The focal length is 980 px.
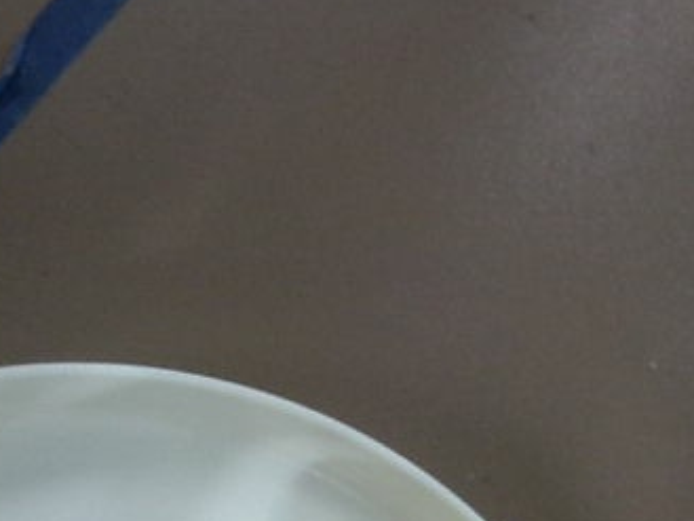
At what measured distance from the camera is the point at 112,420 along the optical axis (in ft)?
0.53

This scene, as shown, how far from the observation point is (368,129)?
0.578 feet

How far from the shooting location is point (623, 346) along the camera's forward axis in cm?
17.3

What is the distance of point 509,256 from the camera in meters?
0.17

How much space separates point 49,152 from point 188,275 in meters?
0.03

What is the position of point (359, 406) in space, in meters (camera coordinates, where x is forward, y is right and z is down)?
(0.171, 0.002, 0.026)

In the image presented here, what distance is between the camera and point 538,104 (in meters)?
0.18

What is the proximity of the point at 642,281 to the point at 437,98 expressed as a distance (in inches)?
1.94

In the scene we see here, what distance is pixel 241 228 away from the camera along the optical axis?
0.572 ft

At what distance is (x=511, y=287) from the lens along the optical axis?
0.17 m

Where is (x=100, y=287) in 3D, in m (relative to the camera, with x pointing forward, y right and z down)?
(0.173, -0.043, 0.005)

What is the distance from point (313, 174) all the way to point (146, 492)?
6.2 cm

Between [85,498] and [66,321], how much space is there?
3.1cm

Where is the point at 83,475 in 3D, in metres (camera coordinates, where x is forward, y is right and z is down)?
(0.164, -0.044, 0.036)

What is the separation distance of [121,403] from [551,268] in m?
0.08

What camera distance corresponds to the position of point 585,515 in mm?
170

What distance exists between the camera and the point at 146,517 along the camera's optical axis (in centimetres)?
16.4

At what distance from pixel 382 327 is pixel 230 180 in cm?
3.7
